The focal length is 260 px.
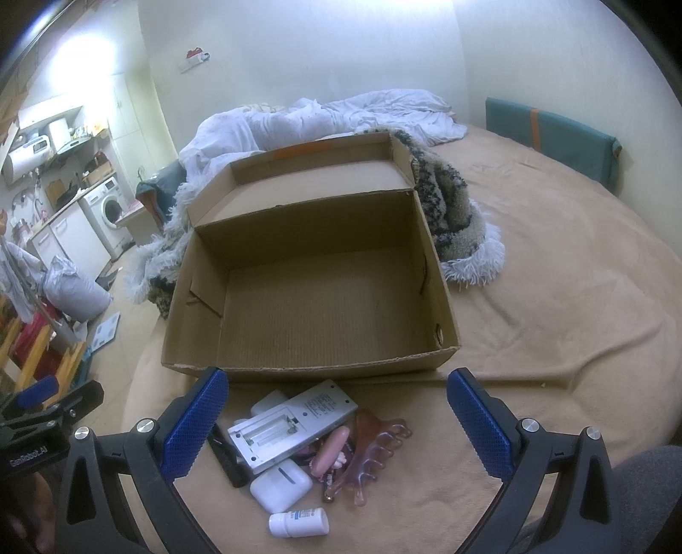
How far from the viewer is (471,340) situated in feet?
0.915

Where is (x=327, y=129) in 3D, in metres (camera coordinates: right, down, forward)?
(-0.045, -0.648, 0.880)

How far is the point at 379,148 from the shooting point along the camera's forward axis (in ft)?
1.254

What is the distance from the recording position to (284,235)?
32.3 centimetres

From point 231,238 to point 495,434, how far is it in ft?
1.115

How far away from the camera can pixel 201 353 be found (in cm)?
28.6

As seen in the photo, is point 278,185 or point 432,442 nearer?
point 432,442

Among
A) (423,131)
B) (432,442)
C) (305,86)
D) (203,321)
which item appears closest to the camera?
(432,442)

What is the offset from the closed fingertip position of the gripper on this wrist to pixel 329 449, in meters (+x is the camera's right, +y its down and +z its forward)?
(-0.009, 0.095, 0.066)

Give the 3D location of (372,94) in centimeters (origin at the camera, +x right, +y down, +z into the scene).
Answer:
(21.1, -125.9, 128.5)

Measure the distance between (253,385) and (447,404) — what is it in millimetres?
215

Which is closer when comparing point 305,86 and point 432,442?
point 432,442

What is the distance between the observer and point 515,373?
229mm

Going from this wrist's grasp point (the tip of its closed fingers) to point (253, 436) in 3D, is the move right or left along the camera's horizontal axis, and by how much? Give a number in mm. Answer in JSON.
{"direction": "left", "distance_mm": 76}

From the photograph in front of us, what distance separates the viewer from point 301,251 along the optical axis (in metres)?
0.356

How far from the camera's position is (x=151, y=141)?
2.342m

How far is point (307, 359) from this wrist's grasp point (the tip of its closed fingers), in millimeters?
177

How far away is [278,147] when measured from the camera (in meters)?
0.851

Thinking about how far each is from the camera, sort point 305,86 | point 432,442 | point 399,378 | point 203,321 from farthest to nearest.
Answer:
point 305,86, point 203,321, point 399,378, point 432,442

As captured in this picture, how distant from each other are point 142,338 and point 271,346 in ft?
4.005

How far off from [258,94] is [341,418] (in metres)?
1.789

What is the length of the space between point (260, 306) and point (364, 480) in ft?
0.825

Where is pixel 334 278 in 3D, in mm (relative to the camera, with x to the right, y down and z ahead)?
(-6, -22, 347)

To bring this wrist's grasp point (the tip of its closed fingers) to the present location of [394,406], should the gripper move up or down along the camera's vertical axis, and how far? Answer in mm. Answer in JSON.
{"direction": "down", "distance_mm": 76}

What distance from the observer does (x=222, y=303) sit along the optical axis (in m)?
0.350

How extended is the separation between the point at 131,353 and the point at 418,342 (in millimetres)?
1382

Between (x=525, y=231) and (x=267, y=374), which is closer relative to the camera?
(x=267, y=374)
